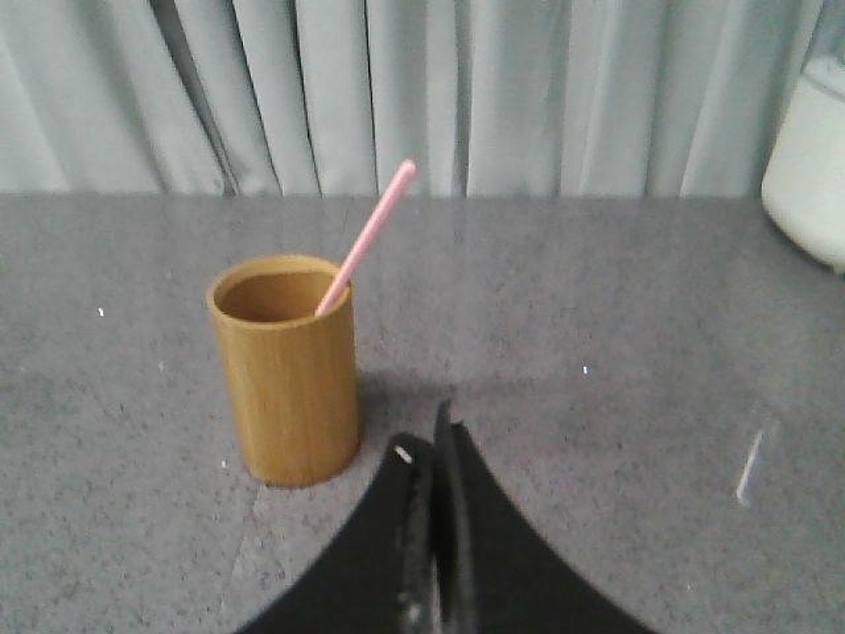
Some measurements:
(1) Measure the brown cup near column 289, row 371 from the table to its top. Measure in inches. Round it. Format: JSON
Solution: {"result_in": 5}
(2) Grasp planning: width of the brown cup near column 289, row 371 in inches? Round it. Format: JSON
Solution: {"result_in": 3}
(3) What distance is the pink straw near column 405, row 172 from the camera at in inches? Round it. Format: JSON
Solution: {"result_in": 13}
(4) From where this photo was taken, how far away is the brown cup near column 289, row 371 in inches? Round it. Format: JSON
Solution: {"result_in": 14}
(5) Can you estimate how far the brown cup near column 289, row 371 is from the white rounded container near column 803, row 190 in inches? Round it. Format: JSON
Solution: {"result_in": 21}
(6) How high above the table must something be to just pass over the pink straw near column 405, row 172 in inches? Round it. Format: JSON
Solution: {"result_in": 8}
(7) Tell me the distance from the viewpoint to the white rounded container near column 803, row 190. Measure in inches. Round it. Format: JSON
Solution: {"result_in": 24}
